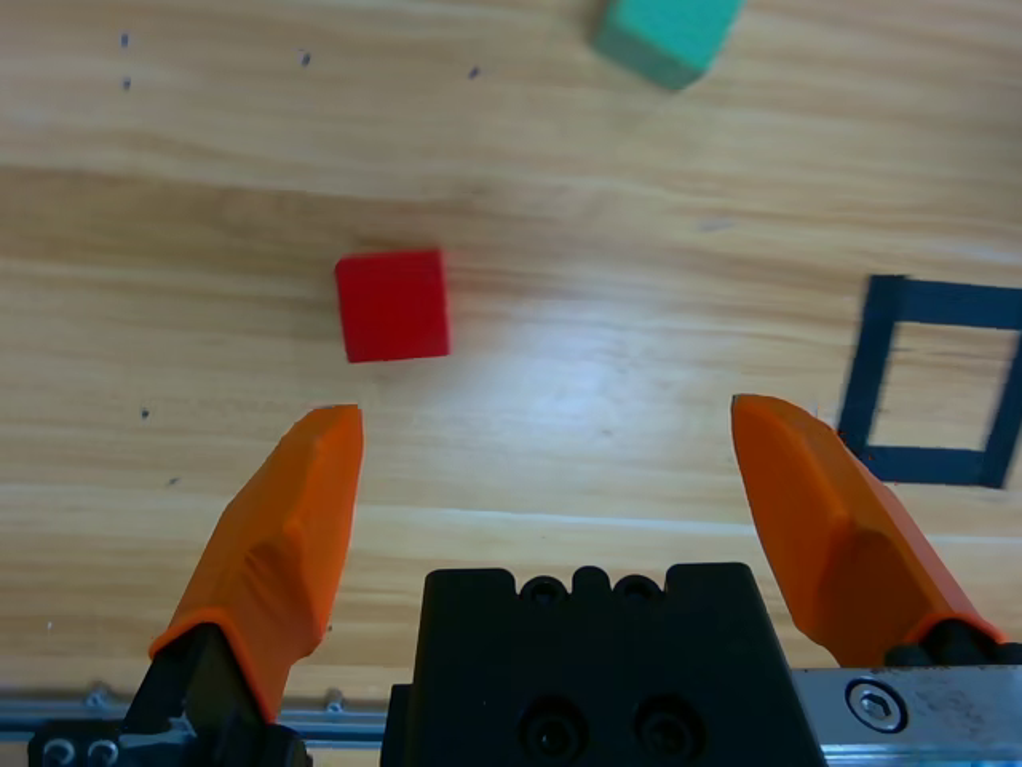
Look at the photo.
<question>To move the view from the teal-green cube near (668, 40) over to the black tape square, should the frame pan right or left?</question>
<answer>right</answer>
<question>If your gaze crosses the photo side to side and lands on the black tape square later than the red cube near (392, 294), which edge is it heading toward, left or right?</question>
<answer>right</answer>
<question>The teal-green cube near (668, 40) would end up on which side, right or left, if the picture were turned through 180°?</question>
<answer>left</answer>
